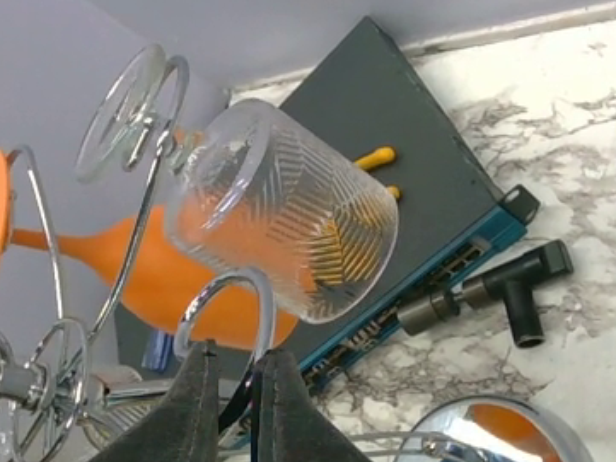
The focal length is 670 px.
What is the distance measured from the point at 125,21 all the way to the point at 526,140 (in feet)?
1.749

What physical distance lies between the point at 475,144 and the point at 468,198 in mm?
94

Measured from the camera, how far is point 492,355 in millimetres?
481

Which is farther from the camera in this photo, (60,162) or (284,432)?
(60,162)

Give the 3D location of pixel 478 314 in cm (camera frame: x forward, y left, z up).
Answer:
(50.3, -12.7, -6.3)

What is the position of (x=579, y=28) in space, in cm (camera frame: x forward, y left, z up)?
(54.7, -21.4, 16.0)

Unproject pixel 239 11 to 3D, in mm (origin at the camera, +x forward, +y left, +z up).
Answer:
(737, 74, 237)

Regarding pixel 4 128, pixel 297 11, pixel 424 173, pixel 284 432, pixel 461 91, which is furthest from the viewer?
pixel 4 128

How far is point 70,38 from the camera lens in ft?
2.624

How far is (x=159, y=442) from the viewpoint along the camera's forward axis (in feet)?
0.297

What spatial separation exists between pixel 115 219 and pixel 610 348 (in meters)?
0.607

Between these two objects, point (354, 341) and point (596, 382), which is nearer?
point (596, 382)

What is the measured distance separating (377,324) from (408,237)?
73mm

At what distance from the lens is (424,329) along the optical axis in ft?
1.667

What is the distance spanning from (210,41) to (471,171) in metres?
0.437

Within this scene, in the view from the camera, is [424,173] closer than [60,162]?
Yes

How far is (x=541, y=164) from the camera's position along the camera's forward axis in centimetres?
51.9

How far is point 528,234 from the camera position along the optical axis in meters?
0.501

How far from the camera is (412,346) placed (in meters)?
0.533

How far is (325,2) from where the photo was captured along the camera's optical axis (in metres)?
0.675

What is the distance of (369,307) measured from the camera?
0.522 metres

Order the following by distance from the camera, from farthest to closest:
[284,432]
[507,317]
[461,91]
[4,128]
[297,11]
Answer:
[4,128], [297,11], [461,91], [507,317], [284,432]

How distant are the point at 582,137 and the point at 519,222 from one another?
8.0 cm
